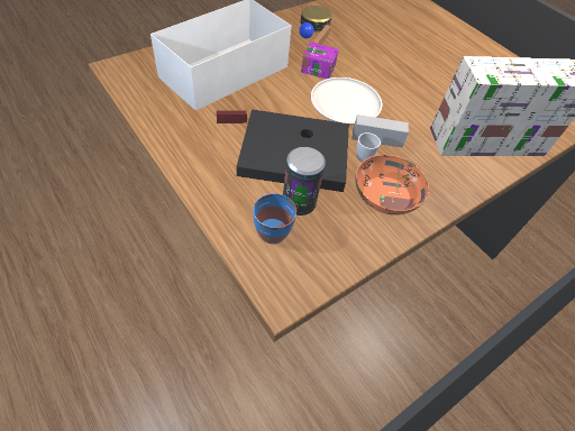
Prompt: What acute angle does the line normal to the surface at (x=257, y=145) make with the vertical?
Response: around 0°

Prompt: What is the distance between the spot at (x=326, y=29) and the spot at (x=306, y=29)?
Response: around 60 mm

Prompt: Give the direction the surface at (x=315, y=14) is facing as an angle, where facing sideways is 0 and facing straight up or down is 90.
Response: around 89°

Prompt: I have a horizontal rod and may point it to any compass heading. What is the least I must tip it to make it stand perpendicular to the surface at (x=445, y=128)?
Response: around 0°

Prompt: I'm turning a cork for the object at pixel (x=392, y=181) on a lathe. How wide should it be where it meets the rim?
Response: around 139 mm

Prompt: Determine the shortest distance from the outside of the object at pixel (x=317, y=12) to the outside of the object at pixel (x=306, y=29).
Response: around 15 mm

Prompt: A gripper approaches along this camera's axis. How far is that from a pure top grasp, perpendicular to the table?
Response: around 37°

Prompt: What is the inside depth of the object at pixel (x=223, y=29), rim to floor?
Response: around 109 mm

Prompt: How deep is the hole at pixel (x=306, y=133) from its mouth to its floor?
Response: around 23 mm

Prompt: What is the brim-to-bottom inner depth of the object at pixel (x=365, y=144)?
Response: around 41 mm

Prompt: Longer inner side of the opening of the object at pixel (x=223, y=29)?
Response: around 277 mm

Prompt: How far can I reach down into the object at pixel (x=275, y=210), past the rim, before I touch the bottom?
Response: around 61 mm

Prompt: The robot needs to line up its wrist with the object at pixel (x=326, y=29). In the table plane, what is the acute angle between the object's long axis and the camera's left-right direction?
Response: around 66°

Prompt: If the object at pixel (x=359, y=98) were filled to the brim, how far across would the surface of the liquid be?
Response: around 162 mm

